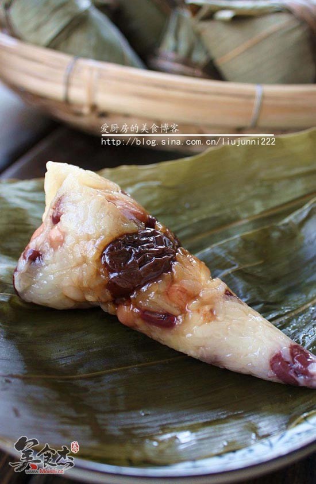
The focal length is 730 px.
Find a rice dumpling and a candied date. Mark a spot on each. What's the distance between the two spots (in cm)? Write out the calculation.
Rice dumpling: pixel (183, 49), depth ≈ 38.2 cm
Candied date: pixel (137, 260), depth ≈ 22.5 cm
Difference in the image plane ≈ 10.8 cm
Depth difference = 38.2 - 22.5 = 15.7 cm
Distance = sqrt(difference in the image plane^2 + depth difference^2) = sqrt(10.8^2 + 15.7^2) = 19.1 cm
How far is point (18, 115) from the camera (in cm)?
37.4
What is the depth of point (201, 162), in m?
0.286
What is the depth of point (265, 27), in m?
0.365
